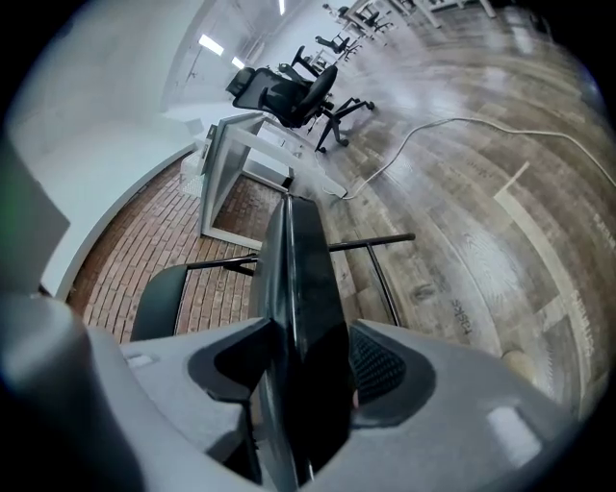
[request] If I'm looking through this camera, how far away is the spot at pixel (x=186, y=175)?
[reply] Somewhere near 0.684 m.
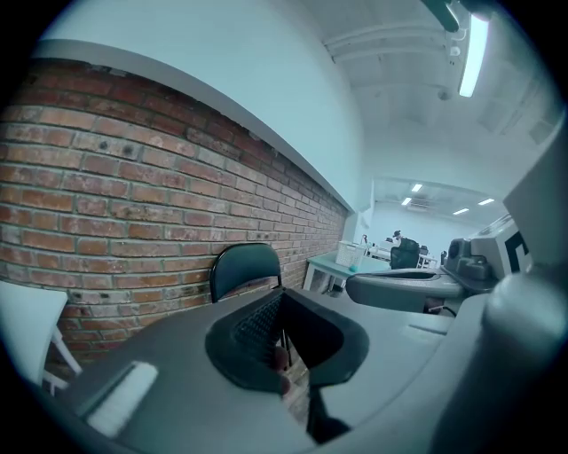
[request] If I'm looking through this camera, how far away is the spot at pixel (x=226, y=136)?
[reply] Somewhere near 0.462 m.
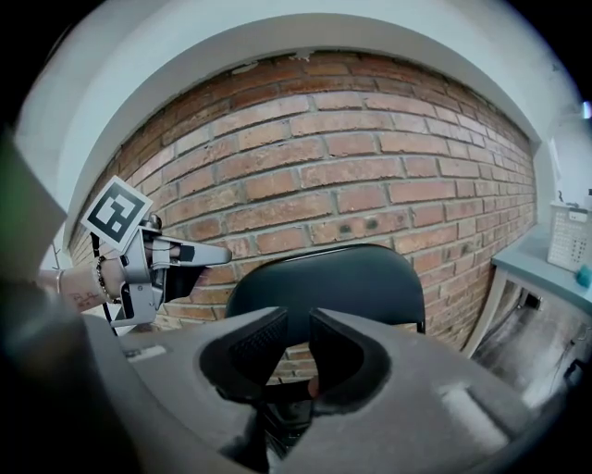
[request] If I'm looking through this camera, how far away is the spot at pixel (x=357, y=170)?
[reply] Somewhere near 0.259 m.
